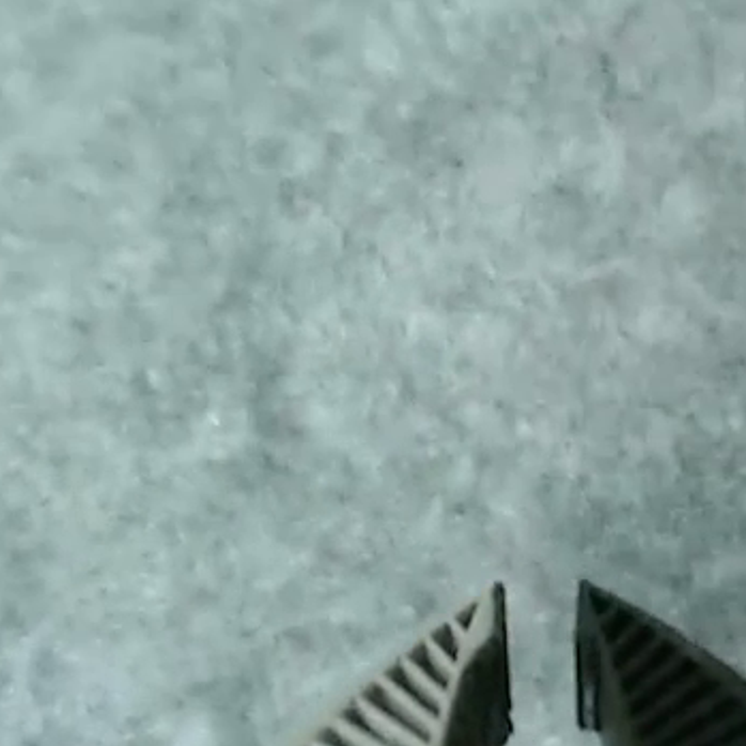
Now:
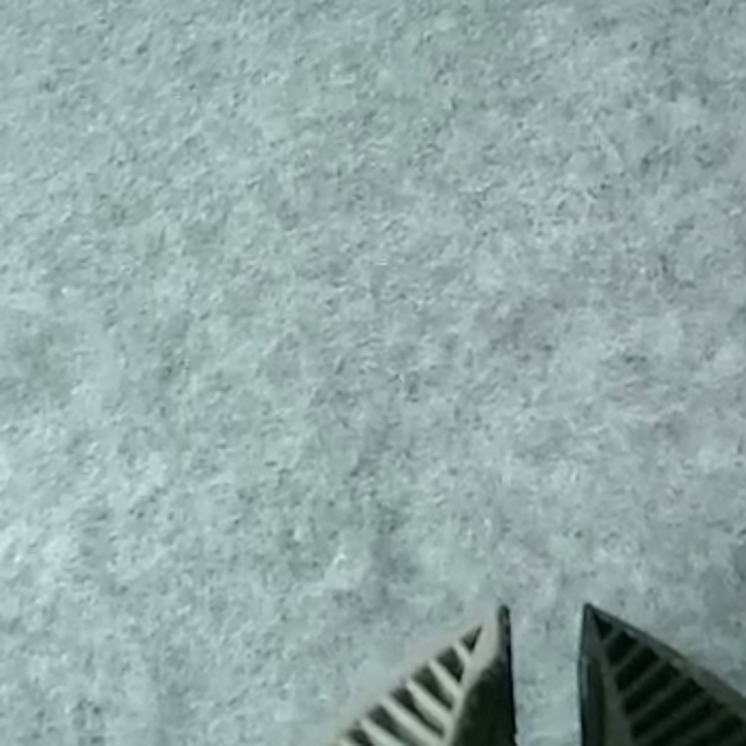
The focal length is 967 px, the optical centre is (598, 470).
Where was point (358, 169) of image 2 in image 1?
out of view
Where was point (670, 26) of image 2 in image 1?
out of view
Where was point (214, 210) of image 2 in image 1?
out of view
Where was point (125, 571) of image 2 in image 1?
out of view
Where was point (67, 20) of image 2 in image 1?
out of view
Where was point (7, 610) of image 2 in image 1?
out of view
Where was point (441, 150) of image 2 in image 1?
out of view
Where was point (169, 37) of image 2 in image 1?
out of view
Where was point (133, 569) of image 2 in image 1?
out of view
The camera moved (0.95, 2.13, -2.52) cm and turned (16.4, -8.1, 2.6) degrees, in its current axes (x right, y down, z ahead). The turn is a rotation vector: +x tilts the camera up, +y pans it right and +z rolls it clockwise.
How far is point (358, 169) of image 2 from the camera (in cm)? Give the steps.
Match in image 1: out of view, so can't triangulate
Estimated depth ≈ 20.7 cm
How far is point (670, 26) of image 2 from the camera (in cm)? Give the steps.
Match in image 1: out of view, so can't triangulate
Estimated depth ≈ 20.2 cm
